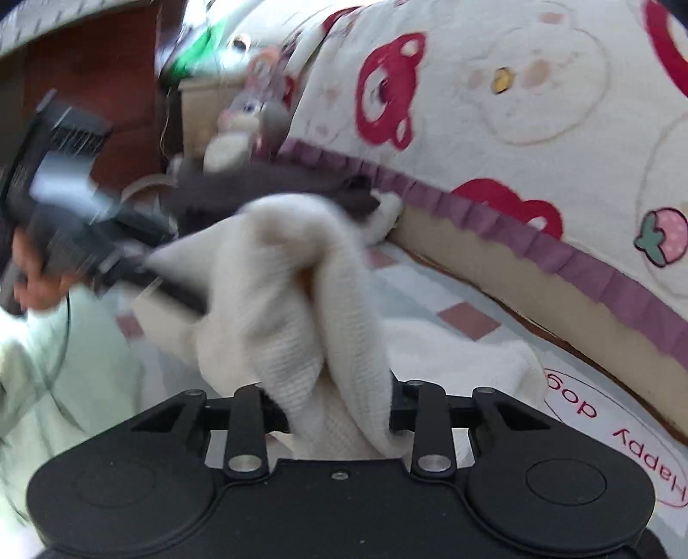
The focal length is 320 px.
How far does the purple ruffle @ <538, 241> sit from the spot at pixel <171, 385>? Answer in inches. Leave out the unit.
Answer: 18.3
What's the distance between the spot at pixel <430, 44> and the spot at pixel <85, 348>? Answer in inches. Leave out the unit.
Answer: 26.5
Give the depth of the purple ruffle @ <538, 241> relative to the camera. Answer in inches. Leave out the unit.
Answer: 14.1
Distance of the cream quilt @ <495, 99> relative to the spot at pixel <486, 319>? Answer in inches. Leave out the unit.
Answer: 12.3
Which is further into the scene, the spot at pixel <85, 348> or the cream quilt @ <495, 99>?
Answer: cream quilt @ <495, 99>
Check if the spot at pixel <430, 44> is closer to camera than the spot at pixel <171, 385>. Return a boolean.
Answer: false
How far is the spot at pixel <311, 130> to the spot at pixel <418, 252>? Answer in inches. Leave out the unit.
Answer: 15.1
